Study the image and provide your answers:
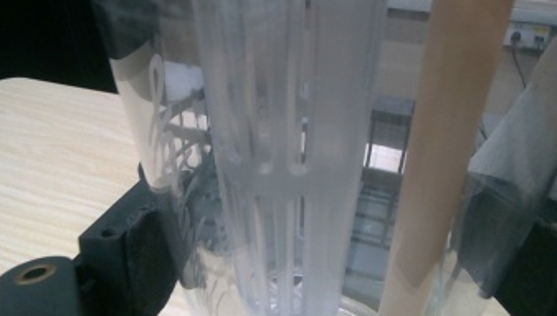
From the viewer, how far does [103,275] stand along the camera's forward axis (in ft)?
0.22

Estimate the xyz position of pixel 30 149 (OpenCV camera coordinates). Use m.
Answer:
(-0.278, -0.009, 0.410)

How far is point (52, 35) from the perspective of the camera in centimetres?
130.7

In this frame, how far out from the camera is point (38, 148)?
1.355 ft

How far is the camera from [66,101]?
527 millimetres

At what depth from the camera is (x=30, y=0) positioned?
121.6cm

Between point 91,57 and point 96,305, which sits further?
point 91,57

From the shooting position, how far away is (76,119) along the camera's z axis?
0.48 m

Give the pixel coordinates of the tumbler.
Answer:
[271,128]

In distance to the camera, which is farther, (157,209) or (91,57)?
(91,57)

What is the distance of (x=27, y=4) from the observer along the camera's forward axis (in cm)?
121.2

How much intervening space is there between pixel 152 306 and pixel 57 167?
14.30 inches

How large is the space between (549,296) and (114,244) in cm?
8.2

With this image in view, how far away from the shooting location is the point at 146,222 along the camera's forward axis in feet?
0.24

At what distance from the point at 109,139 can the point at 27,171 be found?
0.09m

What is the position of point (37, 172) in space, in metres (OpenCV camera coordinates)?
(-0.244, 0.015, 0.370)

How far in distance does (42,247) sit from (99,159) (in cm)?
13.0
